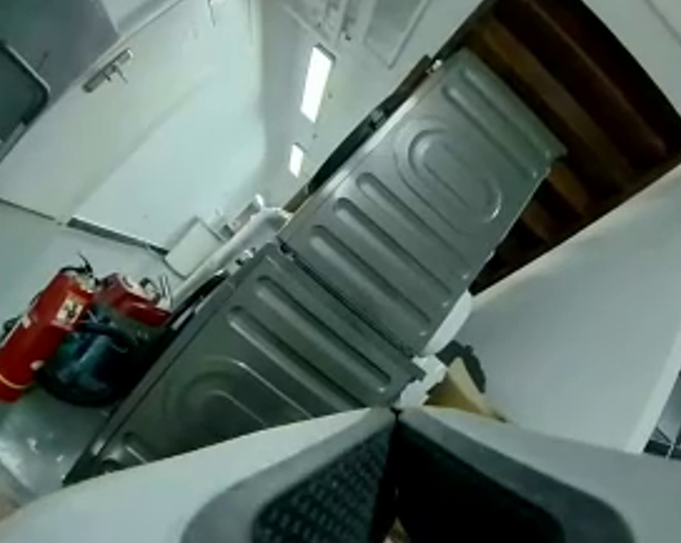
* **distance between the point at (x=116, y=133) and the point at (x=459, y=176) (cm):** 244.5
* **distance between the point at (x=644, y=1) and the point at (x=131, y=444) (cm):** 214.4
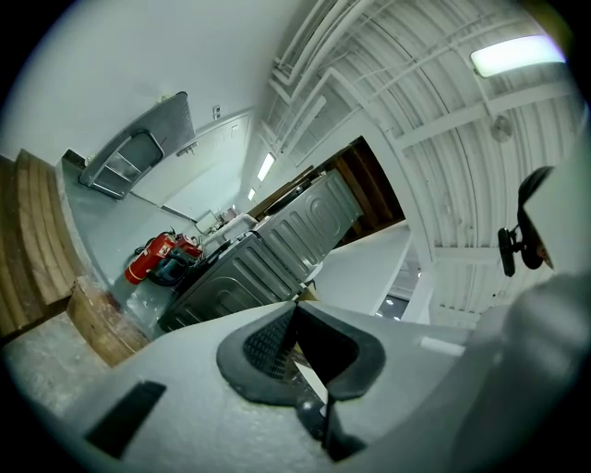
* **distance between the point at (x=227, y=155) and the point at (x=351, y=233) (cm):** 277.6
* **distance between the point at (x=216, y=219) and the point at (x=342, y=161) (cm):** 412.1
